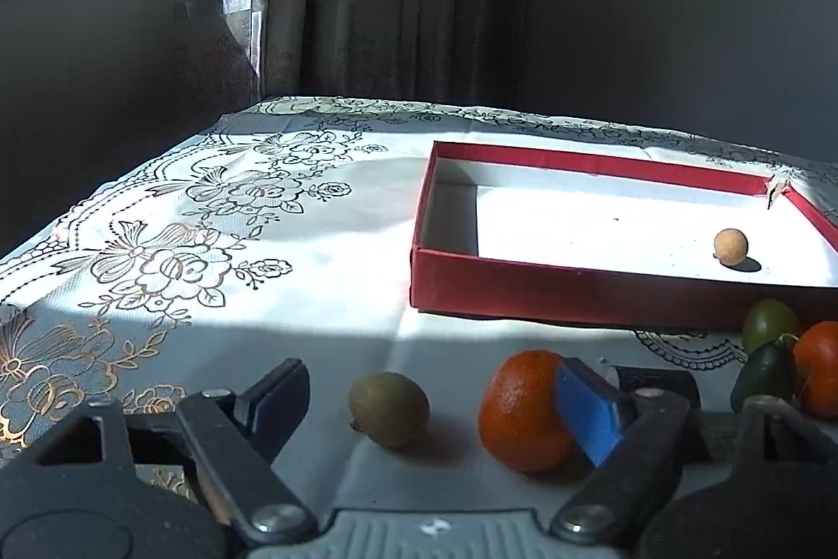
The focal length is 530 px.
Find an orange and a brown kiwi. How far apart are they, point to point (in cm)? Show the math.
Orange: at (522, 411), depth ≈ 16.0 cm
Brown kiwi: at (390, 409), depth ≈ 17.5 cm
Difference in the image plane ≈ 4.3 cm
Depth difference = 17.5 - 16.0 = 1.5 cm
Total distance = √(difference in the image plane² + depth difference²) = √(4.3² + 1.5²) = 4.6 cm
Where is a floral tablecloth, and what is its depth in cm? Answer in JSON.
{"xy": [180, 258], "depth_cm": 28.7}
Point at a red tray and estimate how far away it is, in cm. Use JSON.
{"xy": [590, 289], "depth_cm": 24.7}
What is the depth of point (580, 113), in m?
1.340
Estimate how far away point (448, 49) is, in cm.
101.1
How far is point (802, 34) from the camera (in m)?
1.016
